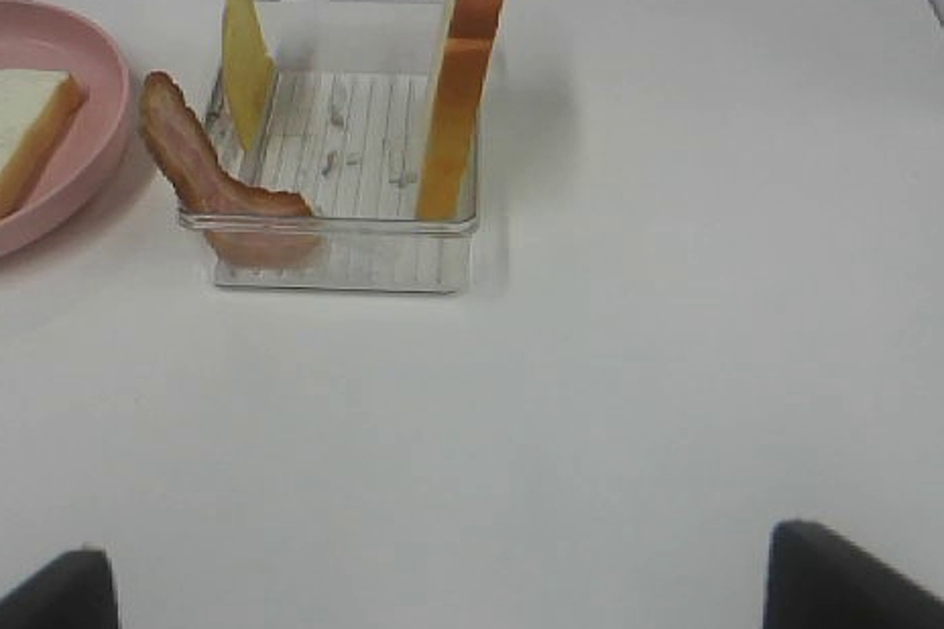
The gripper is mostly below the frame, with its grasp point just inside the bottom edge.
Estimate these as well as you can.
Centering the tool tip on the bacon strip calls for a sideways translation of 100 mm to the left.
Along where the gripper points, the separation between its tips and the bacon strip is 338 mm.
